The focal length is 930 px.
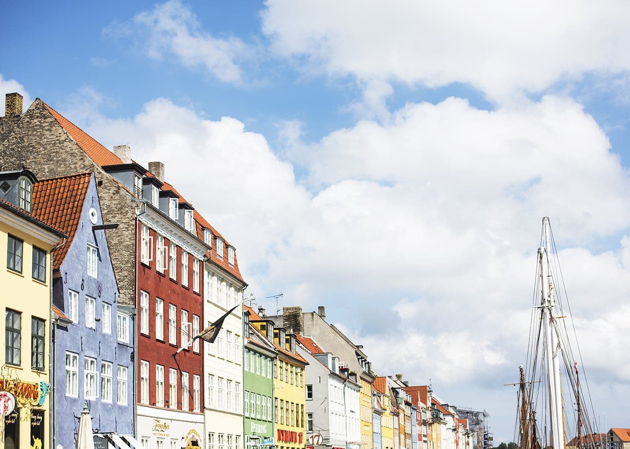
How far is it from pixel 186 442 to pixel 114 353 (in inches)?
471

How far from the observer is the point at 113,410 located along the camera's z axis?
4381cm

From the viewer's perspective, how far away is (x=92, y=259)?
139 feet

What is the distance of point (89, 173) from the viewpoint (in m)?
43.1

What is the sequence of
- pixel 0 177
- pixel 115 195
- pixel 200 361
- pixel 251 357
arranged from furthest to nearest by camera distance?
pixel 251 357
pixel 200 361
pixel 115 195
pixel 0 177

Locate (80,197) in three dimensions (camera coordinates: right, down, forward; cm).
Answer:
(-1055, -122, 4200)

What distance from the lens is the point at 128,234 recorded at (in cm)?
4847

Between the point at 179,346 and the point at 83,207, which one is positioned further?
the point at 179,346

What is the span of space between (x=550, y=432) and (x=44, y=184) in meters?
33.8

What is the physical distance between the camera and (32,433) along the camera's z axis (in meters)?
35.5

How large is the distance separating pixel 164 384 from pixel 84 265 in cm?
1259

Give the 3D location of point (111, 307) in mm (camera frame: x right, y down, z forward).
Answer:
(-9682, 3937, 44344)

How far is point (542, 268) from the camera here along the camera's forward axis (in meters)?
60.0

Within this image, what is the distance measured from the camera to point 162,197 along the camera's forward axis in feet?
177

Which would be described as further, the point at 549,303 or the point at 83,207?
the point at 549,303

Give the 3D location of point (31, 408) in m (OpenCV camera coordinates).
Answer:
(-10.70, 6.94, 35.19)

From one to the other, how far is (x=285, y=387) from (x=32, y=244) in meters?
45.6

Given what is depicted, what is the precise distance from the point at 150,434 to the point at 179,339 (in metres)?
7.75

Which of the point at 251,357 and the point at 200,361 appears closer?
the point at 200,361

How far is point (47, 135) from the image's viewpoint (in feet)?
161

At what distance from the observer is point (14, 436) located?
112ft

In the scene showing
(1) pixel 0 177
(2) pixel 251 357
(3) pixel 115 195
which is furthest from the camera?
(2) pixel 251 357

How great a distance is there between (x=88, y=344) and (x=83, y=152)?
474 inches
